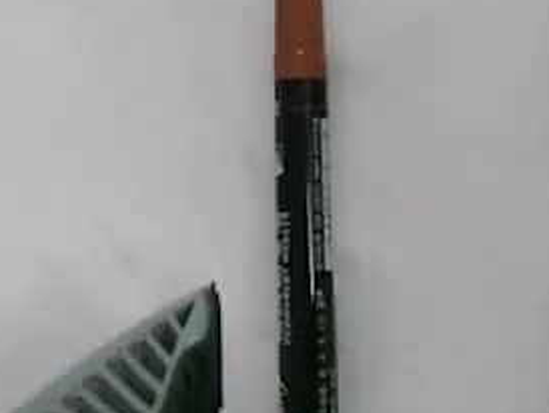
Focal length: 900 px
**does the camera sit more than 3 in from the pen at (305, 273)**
yes

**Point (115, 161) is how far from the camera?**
7.6 in

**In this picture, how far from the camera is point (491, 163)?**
7.0 in

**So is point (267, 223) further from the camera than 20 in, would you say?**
no

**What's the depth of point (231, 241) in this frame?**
7.4 in

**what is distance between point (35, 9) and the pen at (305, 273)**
3.4 in

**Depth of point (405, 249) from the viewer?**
7.1 in

